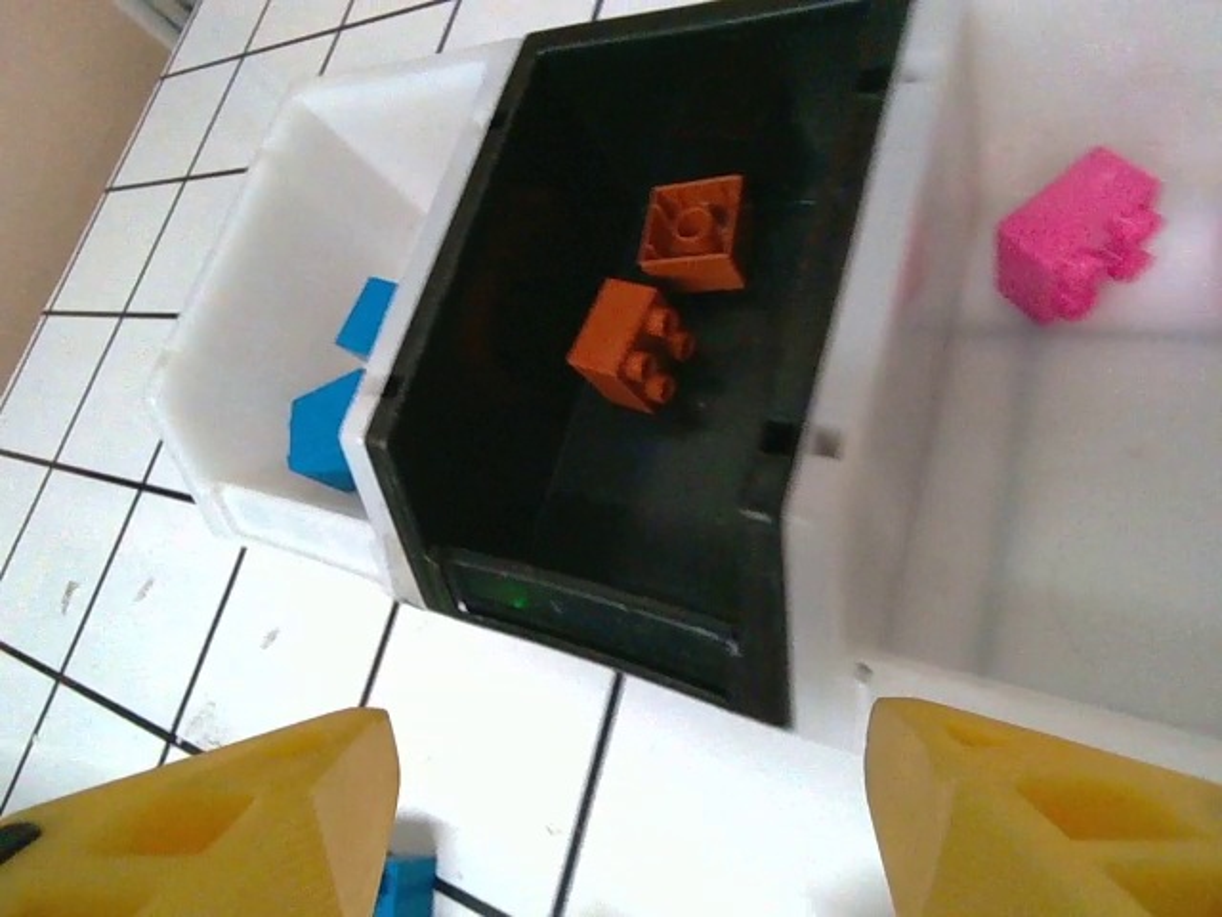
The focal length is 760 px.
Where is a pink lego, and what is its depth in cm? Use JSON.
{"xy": [1079, 234], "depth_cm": 18.1}
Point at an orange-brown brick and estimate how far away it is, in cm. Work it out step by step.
Location: (631, 342)
Edges: (609, 397), (661, 295)
Span in the image = sqrt((661 - 609)**2 + (397 - 295)**2) = 114 px
True span ~ 3.7 cm
Distance = focal length * true span / span in the image = 760 * 3.7 / 114 = 24.7 cm
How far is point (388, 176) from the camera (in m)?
0.323
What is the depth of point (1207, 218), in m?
0.197
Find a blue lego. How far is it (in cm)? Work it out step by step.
Location: (363, 325)
Edges: (351, 349), (385, 281)
Span in the image = sqrt((385 - 351)**2 + (349 - 281)**2) = 76 px
True span ~ 3.0 cm
Distance = focal length * true span / span in the image = 760 * 3.0 / 76 = 30.0 cm
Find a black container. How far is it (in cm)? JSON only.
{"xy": [587, 526], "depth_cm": 25.5}
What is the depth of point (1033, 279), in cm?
19.3
